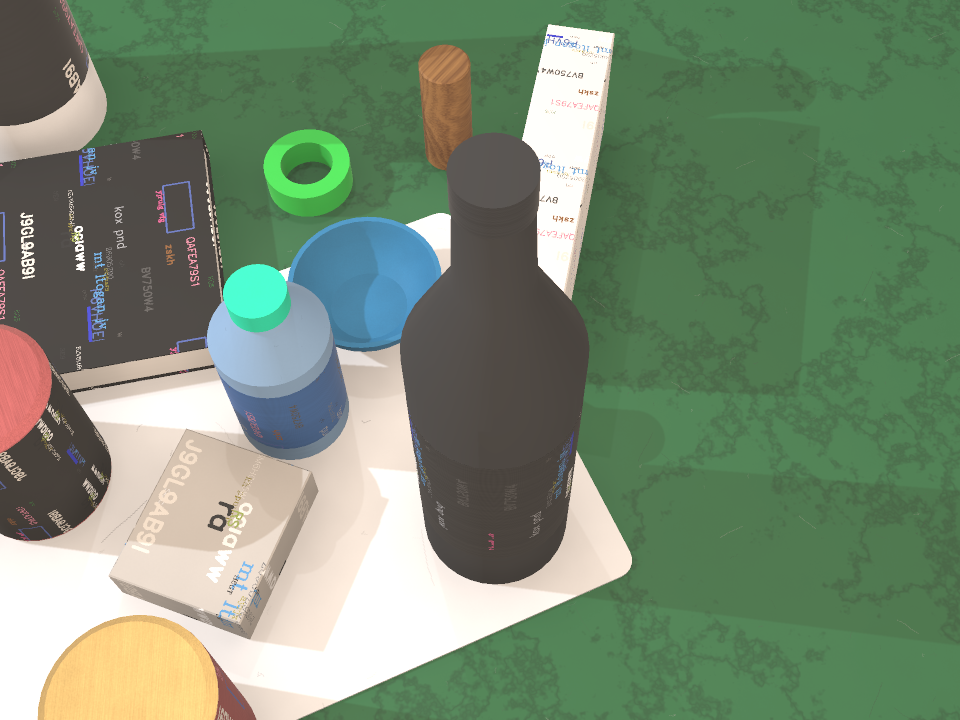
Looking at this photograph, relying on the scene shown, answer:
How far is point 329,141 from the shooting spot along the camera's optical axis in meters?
0.75

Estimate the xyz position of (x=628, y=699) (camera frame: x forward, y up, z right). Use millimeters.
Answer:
(605, -169, 74)

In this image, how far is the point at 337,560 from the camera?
64.0 centimetres

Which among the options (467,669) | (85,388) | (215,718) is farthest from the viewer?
(85,388)

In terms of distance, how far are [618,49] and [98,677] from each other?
52.0cm

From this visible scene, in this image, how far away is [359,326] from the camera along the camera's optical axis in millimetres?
703

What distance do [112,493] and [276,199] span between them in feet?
0.67

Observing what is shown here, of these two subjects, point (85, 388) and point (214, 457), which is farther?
point (85, 388)

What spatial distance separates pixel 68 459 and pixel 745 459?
355 mm

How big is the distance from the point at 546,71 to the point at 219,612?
1.123 ft

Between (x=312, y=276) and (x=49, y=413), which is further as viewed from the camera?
(x=312, y=276)

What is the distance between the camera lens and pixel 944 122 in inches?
30.54

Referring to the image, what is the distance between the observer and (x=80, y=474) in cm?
62.1

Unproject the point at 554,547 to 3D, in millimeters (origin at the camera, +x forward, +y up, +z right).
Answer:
(628, -97, 38)

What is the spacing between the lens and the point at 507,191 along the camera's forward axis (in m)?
0.38

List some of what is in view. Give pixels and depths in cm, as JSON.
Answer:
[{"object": "bowl", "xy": [366, 278], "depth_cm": 71.9}, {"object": "box", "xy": [216, 533], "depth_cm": 61.8}]

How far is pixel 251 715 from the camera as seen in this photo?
1.907 ft

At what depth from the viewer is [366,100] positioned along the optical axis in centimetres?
79.1
